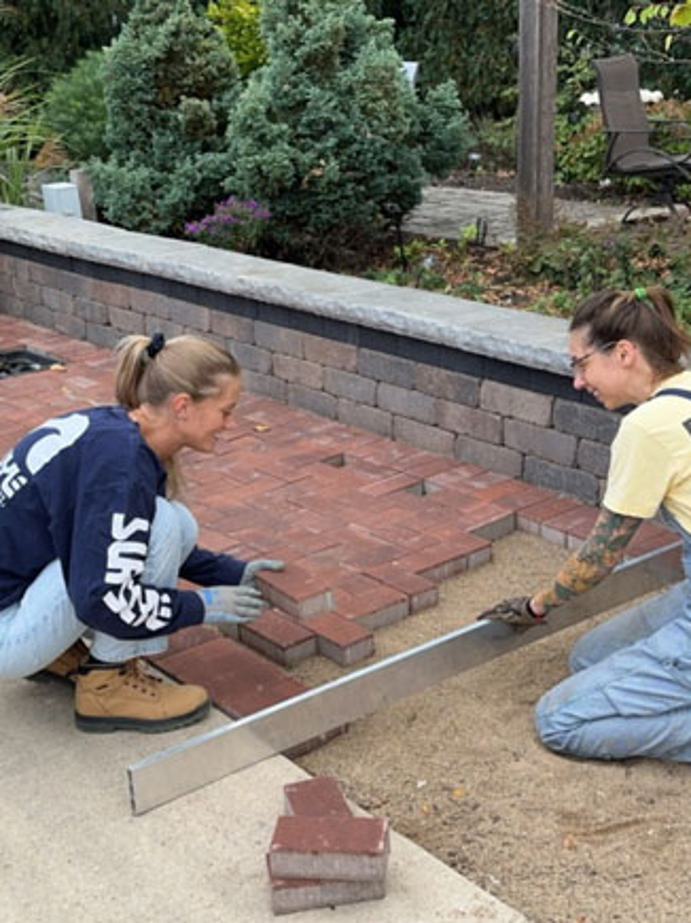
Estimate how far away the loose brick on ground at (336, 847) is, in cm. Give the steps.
Opposite edges: (269, 846), (390, 849)
Actual span ≈ 22.7 cm
Span in the image = √((390 - 269)² + (849 - 846)²) = 121 px
Focal length ≈ 1310 px
Distance from the camera = focal length · actual span / span in the image = 1310 · 22.7 / 121 = 245.8 cm
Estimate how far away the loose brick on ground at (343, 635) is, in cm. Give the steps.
Opposite edges: (306, 619), (371, 656)
Actual span ≈ 19.7 cm
Span in the image = √((371 - 306)² + (656 - 619)²) = 75 px
Distance from the camera = focal length · actual span / span in the image = 1310 · 19.7 / 75 = 344.1 cm
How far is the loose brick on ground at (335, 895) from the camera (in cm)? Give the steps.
Opposite edges: (269, 896), (384, 896)
Actual span ≈ 21.7 cm
Span in the image = 384 - 269 = 115 px
Distance from the camera = focal length · actual span / span in the image = 1310 · 21.7 / 115 = 247.2 cm
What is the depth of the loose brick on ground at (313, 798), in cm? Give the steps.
Opposite edges: (284, 808), (350, 803)
Actual span ≈ 13.2 cm
Span in the image = √((350 - 284)² + (808 - 803)²) = 66 px
Distance from the camera = focal length · actual span / span in the image = 1310 · 13.2 / 66 = 262.0 cm
